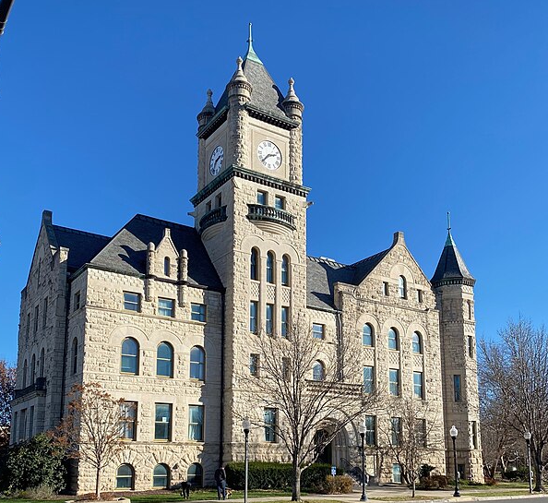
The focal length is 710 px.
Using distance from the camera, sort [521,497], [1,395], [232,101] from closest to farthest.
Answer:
[521,497], [232,101], [1,395]

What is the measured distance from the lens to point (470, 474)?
2007 inches

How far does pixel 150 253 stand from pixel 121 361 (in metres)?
6.34

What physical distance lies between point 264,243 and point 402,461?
17.1 metres

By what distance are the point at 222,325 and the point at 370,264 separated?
47.7 ft

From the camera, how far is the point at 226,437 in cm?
4144

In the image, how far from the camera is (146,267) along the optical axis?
135 ft

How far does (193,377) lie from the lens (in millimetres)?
41806

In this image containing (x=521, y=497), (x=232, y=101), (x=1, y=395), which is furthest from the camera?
(x=1, y=395)

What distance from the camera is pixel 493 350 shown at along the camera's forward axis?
60.1m

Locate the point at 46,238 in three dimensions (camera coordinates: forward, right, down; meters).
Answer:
(44.19, -14.13, -0.80)

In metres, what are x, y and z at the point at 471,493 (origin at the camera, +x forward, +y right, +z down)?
(40.05, 11.10, 13.56)

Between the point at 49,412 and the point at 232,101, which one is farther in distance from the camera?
the point at 232,101

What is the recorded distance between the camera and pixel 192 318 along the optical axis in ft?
139

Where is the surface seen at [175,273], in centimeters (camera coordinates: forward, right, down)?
(4213, -581, 131)

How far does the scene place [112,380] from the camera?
38.2 m

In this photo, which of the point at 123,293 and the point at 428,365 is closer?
the point at 123,293

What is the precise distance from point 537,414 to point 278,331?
19.4 m

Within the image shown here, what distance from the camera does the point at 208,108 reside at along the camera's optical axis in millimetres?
51374

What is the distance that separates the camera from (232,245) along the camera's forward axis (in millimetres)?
43824

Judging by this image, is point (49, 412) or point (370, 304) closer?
point (49, 412)

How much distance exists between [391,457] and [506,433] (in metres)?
14.6

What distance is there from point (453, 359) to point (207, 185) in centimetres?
2294
